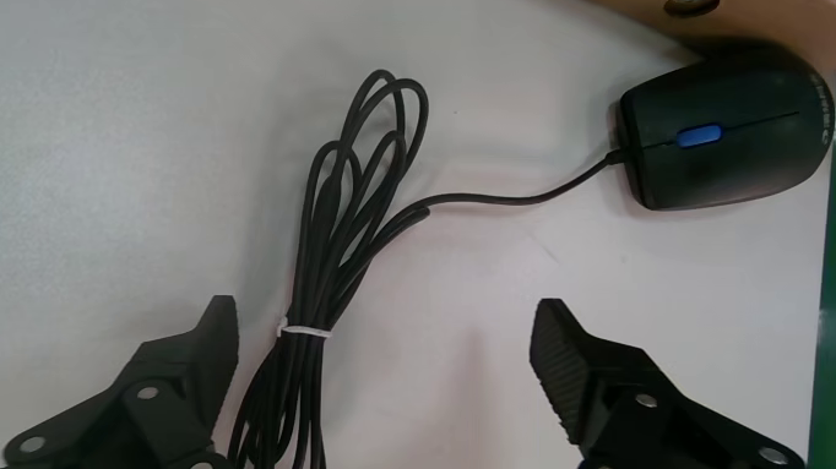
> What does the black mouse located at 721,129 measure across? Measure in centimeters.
5.6 cm
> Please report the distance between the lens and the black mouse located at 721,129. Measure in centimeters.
Looks like 20.1 cm.
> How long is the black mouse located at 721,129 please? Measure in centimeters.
Best guess, 8.1 cm.
